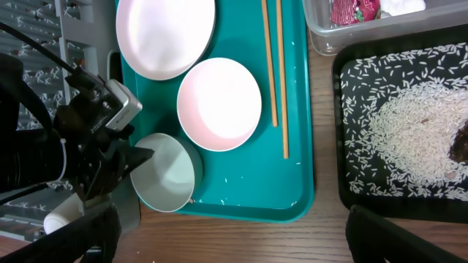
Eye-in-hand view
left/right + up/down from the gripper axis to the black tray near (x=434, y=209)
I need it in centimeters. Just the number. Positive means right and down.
(22.4, 11.6)
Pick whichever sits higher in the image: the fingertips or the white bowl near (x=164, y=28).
the white bowl near (x=164, y=28)
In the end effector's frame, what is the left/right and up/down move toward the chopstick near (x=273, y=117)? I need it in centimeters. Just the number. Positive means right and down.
(5.5, 4.7)
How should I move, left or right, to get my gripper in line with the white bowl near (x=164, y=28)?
left
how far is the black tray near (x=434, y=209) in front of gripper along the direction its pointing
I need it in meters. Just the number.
0.131
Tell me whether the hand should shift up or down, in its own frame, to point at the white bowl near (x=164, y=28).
up
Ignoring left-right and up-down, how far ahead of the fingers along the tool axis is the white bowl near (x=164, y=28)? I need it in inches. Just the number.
13.3
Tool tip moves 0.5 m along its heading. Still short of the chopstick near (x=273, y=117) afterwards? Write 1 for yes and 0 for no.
0
